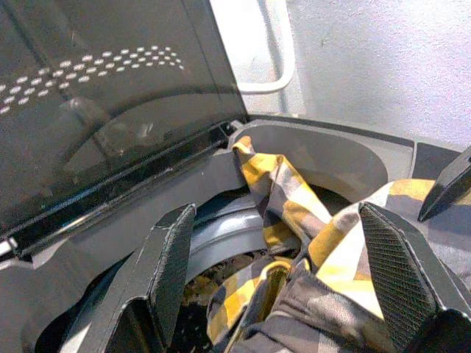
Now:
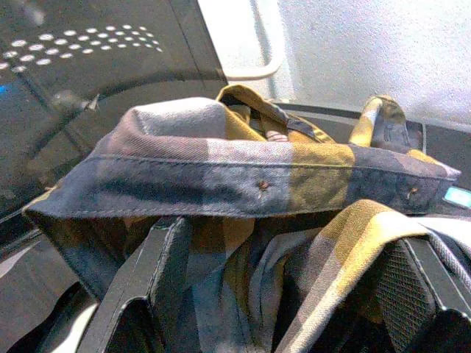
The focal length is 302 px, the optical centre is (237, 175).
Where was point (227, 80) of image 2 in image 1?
[240, 94]
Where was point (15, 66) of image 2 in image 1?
[60, 83]
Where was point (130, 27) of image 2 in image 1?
[157, 48]
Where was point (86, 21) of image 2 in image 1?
[121, 44]
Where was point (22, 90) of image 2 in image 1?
[65, 102]
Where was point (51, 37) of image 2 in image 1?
[91, 58]
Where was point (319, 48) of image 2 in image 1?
[328, 62]
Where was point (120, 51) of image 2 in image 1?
[147, 69]
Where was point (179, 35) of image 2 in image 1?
[200, 54]
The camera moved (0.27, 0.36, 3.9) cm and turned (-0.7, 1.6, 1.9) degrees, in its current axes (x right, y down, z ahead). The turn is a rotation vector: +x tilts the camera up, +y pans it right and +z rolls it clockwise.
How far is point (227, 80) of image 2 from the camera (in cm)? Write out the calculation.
Match in image 1: (240, 94)
Lens distortion: small
Without the rotation = (240, 94) rotated by (0.7, -1.6, -1.9) degrees = (229, 90)
Disparity in y = 90 - 80 = 10 px
Pixels from centre = 90 - 175 = -85 px
Depth = (focal length × move down - pixels from centre × move ahead) / disparity = (302 × 0.36 - (-85) × 3.9) / 10 = (108.72 - (-331.5)) / 10 = 440.22 / 10 = 44.0 cm
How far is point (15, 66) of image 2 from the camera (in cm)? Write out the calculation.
Match in image 1: (60, 83)
Lens distortion: small
Without the rotation = (60, 83) rotated by (0.7, -1.6, -1.9) degrees = (45, 84)
Disparity in x = 45 - 15 = 30 px
Pixels from centre = 45 - 237 = -192 px
Depth = (focal length × move right - pixels from centre × move ahead) / disparity = (302 × 0.27 - (-192) × 3.9) / 30 = (81.54 - (-748.8)) / 30 = 830.34 / 30 = 27.7 cm
